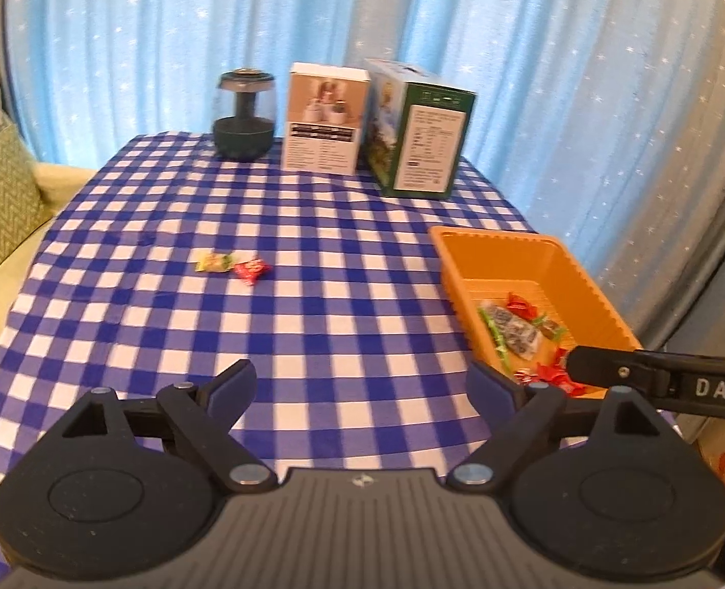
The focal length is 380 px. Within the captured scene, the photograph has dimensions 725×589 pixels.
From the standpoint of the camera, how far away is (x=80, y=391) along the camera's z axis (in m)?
0.281

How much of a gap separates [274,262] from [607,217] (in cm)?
104.6

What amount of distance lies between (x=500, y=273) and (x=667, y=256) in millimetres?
965

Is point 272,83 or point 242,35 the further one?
point 242,35

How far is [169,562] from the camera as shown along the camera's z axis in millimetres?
39

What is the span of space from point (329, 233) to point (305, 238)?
3.7 centimetres

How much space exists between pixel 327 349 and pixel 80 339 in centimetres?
26.8

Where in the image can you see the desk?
[321,317]

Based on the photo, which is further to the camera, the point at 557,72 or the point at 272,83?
the point at 557,72

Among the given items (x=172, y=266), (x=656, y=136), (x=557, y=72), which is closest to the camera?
(x=172, y=266)

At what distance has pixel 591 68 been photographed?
2.310 ft

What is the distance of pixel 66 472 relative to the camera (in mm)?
49

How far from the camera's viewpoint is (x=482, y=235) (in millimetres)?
481

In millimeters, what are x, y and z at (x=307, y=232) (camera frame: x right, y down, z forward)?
(-77, -87, 525)

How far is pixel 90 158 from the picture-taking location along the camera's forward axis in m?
1.009

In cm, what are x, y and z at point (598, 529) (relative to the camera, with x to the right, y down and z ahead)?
(3.6, 3.7, 4.2)

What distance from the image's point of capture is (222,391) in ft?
0.341

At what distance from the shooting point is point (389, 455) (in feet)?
1.011
